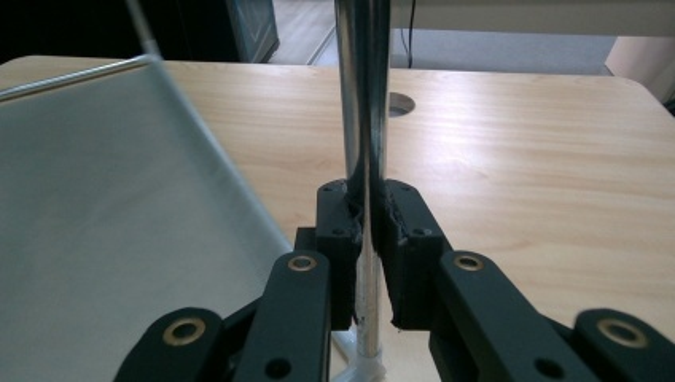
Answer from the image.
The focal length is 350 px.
The camera sees the point at (23,247) at a depth of twenty-three centimetres.
The point at (220,187) sits twenty-seven centimetres from the camera.
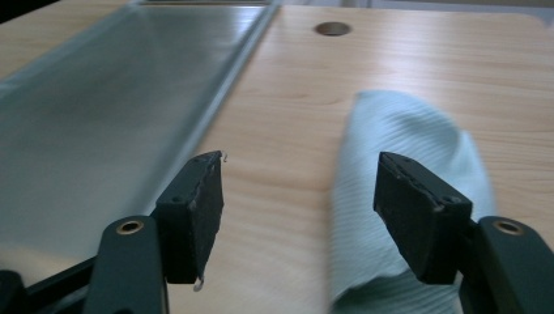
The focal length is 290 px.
The camera sees the point at (515,122) at a depth of twenty-three centimetres.
The point at (339,259) sits fifteen centimetres from the camera.
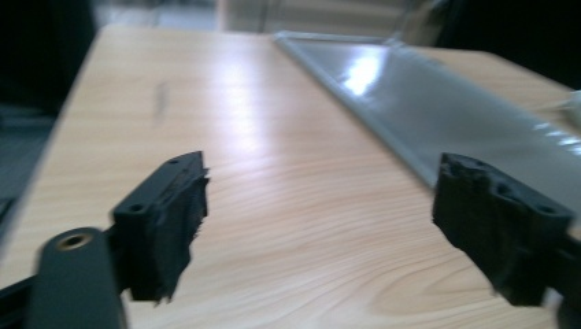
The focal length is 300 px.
The camera sees the point at (15,276) at a depth of thirteen centimetres.
The point at (550,106) sits forty-eight centimetres from the camera.
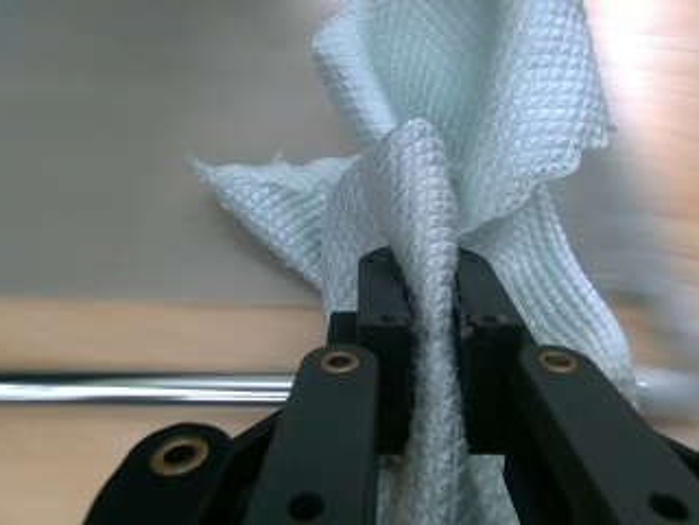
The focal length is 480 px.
The camera sees the point at (186,60) at a depth of nineteen centimetres.
The point at (64,228) sits fifteen centimetres from the camera.
